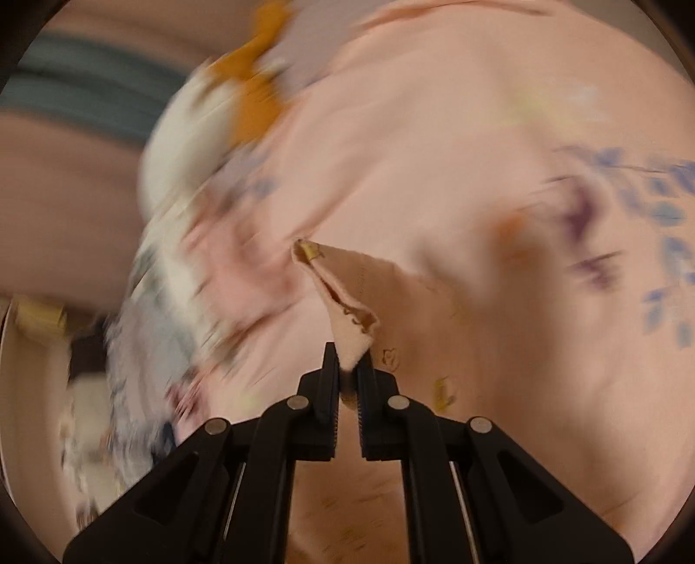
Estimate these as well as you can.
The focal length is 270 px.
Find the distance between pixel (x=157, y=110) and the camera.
60.6 cm
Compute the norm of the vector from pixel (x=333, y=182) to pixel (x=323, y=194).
2.0 cm
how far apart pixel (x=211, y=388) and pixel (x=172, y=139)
56.9 cm
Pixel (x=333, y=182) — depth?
31.1 cm
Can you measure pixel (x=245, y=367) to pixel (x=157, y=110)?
92.8 cm
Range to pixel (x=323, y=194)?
31.8 cm
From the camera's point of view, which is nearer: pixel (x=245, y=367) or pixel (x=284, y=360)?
Pixel (x=284, y=360)
